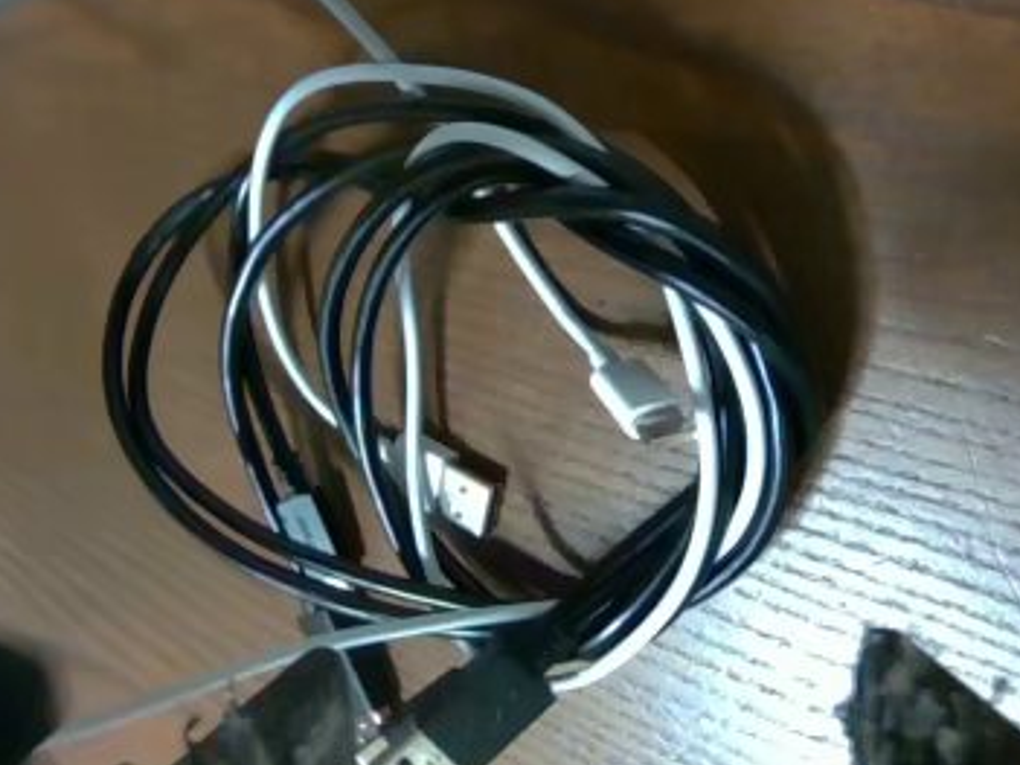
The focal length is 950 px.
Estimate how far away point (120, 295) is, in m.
0.211
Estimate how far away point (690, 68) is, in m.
0.154
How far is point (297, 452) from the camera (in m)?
0.223
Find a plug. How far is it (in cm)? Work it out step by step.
Position in the image: (463, 719)
Opposite edges: (423, 692), (487, 763)
Size in the image = sqrt((487 - 423)**2 + (763 - 692)**2) = 96 px
Real size ~ 1.6 cm
Depth = focal length * real size / size in the image = 950 * 1.6 / 96 = 15.8 cm
